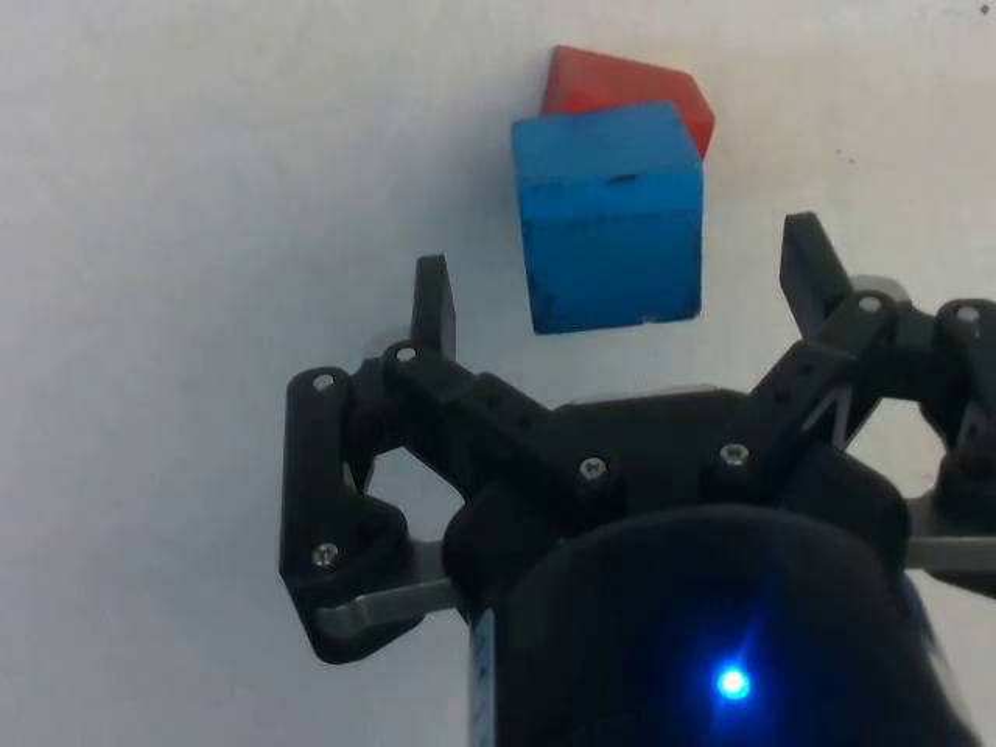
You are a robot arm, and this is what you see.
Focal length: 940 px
Q1. I need to know which of the red cube at (626,92) and the blue cube at (610,215) is farther from the camera.
A1. Comparing the blue cube at (610,215) and the red cube at (626,92), the more distant object is the red cube.

Q2. How wide should I open the fingers to get around the blue cube at (610,215)? Answer in centimeters. Roughly is fine.
A2. To grasp the blue cube at (610,215), the gripper must open about 5 cm.

Q3. I'd like to know the distance between the blue cube at (610,215) and the red cube at (626,92). Answer in centimeters. Roughly is fine.
A3. The blue cube at (610,215) and the red cube at (626,92) sit about 7 cm from each other.

